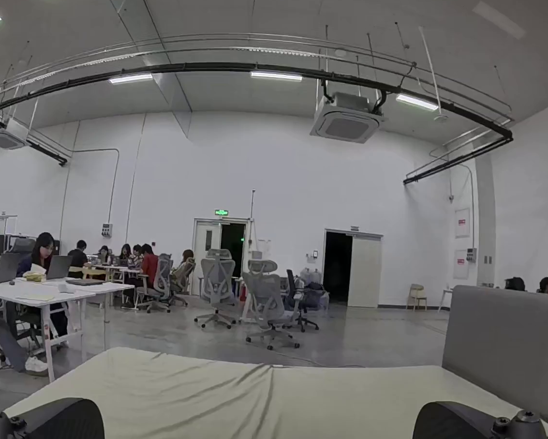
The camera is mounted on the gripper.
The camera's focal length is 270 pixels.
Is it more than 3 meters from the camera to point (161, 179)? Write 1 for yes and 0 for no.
1
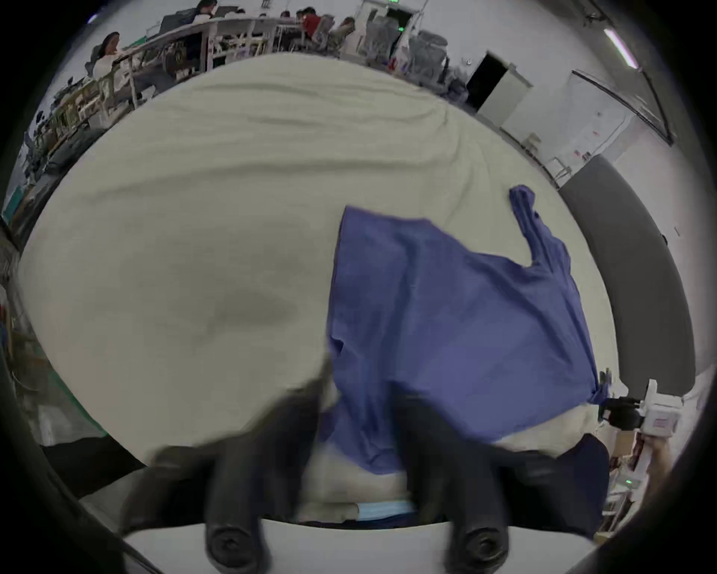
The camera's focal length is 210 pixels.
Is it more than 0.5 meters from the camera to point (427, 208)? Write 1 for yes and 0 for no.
0
